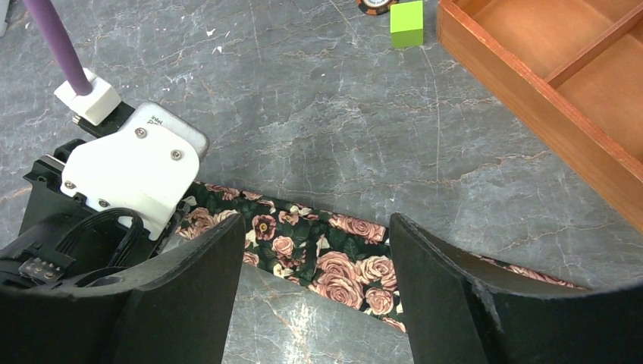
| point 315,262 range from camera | 10.3 in |
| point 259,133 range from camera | 12.1 in |
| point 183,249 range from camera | 3.9 in |
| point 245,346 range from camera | 11.1 in |
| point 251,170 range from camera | 12.0 in |
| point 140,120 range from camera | 6.5 in |
